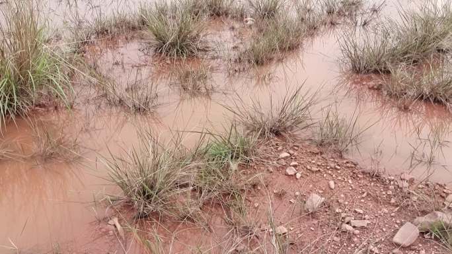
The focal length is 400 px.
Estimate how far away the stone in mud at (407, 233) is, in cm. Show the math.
Endpoints: (414, 224), (399, 245)
Real span ≈ 13.9 cm
Span in the image = √((414 - 399)² + (245 - 224)²) = 26 px
Distance from the camera = focal length × real span / span in the image = 400 × 13.9 / 26 = 213.8 cm
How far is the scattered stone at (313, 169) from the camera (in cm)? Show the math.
Endpoints: (306, 168), (320, 170)
Real span ≈ 9.4 cm
Span in the image = √((320 - 306)² + (170 - 168)²) = 14 px
Distance from the camera = focal length × real span / span in the image = 400 × 9.4 / 14 = 268.6 cm
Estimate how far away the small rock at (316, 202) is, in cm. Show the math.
Endpoints: (319, 195), (306, 211)
Real span ≈ 12.1 cm
Span in the image = √((319 - 306)² + (211 - 195)²) = 21 px
Distance from the camera = focal length × real span / span in the image = 400 × 12.1 / 21 = 230.5 cm
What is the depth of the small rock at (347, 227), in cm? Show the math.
Endpoints: (340, 226), (354, 229)
Real span ≈ 8.1 cm
Span in the image = √((354 - 340)² + (229 - 226)²) = 14 px
Distance from the camera = focal length × real span / span in the image = 400 × 8.1 / 14 = 231.4 cm
